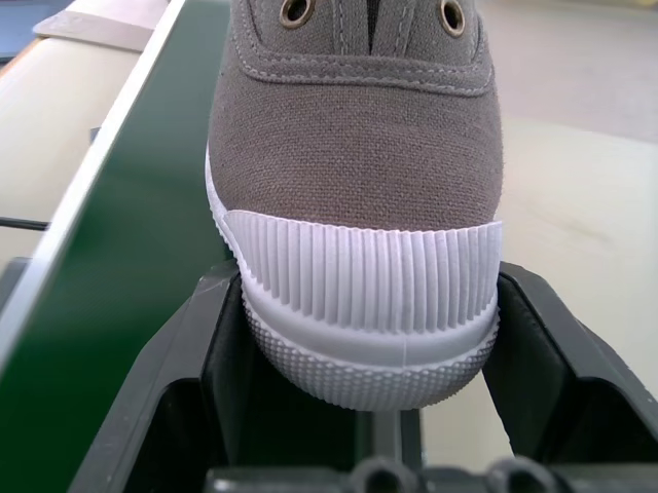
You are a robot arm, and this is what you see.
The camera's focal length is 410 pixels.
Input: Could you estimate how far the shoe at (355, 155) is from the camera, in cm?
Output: ~7.1 cm
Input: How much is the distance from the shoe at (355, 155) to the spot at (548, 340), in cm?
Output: ~4.4 cm
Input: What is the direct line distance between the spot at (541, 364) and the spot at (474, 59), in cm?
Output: ~5.9 cm
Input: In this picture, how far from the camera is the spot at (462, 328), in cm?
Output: ~7.0 cm
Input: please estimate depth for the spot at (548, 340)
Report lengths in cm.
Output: ~6.5 cm
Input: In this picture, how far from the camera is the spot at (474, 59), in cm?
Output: ~8.0 cm
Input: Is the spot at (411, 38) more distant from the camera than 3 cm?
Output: Yep
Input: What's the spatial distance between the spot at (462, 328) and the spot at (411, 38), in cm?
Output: ~5.3 cm
